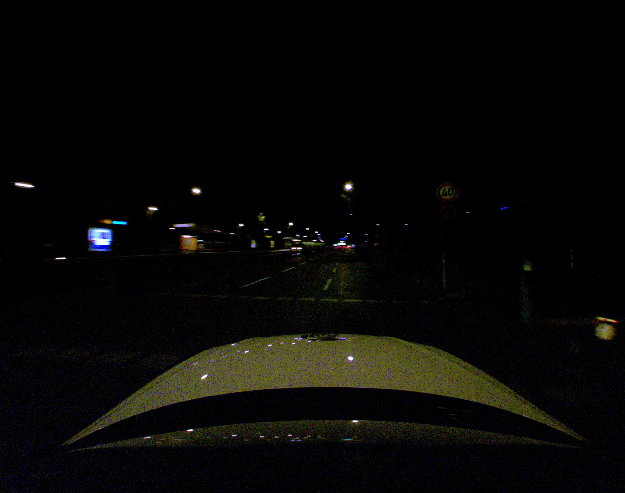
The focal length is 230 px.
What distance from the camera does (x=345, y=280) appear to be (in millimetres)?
10889

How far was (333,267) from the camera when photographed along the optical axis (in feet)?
60.0

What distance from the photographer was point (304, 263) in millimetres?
22297

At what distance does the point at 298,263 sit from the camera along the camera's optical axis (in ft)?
69.2

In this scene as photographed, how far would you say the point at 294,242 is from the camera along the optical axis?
60.2 m

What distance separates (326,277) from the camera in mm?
11898

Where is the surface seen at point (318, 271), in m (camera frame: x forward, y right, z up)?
(14.61, 0.09, -1.66)

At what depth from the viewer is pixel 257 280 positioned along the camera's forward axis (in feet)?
35.9

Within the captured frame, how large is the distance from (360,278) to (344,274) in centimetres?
176

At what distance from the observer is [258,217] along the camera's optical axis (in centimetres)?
6624

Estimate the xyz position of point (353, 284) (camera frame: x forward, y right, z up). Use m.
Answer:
(9.72, 1.51, -1.61)

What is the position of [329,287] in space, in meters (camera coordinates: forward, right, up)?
(8.88, 0.48, -1.59)

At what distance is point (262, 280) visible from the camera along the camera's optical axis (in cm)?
1087

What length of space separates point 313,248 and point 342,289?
2587 inches
